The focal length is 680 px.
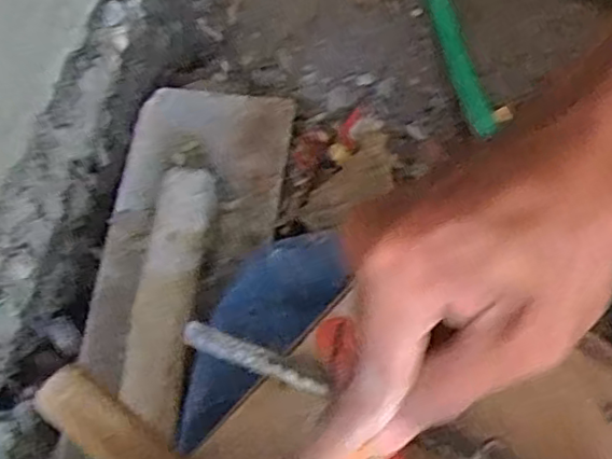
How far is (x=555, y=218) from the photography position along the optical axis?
194 millimetres

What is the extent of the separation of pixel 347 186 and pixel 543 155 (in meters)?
0.314

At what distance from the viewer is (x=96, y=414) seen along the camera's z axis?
29.3cm

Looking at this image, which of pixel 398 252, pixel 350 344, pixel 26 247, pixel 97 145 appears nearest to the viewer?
pixel 398 252

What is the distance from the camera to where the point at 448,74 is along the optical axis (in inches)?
22.55

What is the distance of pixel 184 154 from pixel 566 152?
0.352 meters

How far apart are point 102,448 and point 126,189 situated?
0.254 metres

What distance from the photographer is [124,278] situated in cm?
46.3

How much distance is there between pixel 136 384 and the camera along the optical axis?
0.382 meters

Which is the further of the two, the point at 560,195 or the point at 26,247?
the point at 26,247

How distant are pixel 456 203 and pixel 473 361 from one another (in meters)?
0.051

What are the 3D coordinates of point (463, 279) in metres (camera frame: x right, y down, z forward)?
(0.045, 0.014, 0.196)

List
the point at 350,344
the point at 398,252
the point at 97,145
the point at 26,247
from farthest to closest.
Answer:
the point at 97,145, the point at 26,247, the point at 350,344, the point at 398,252

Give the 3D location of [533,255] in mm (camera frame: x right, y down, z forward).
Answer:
(65, 8, 195)

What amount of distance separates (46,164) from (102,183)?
59 millimetres

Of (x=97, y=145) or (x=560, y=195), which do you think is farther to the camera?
(x=97, y=145)

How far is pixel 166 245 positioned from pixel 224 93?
0.606 ft

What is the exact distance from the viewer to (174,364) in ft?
1.274

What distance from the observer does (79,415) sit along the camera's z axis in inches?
11.44

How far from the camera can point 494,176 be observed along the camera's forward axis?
20.0cm

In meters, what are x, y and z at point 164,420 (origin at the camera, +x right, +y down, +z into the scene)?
(-0.080, 0.108, 0.382)

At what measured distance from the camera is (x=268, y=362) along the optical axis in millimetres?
308
